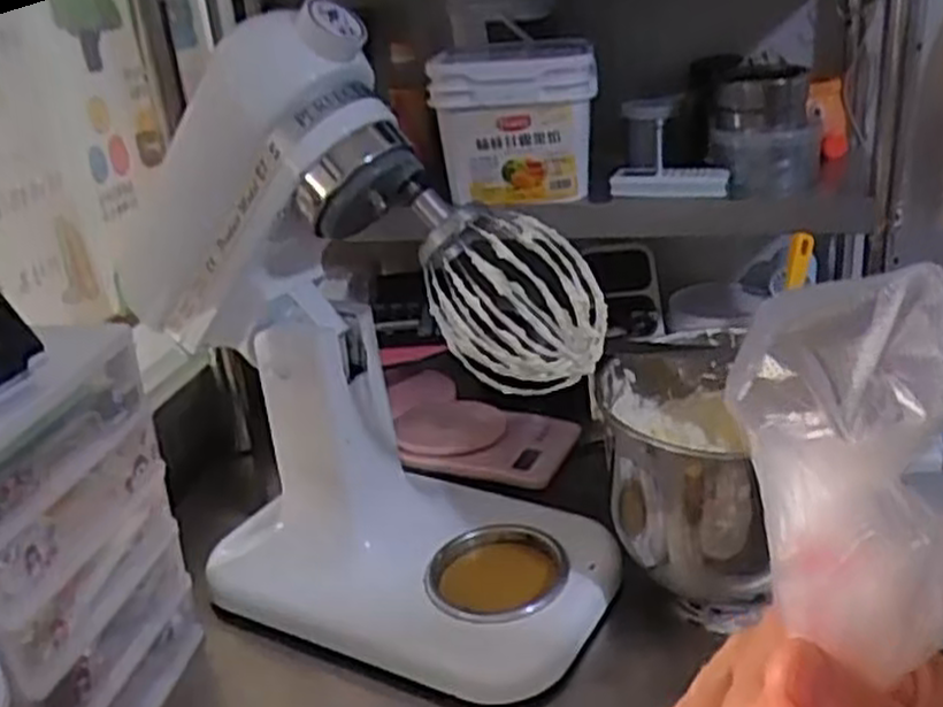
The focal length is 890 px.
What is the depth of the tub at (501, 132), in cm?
93.0
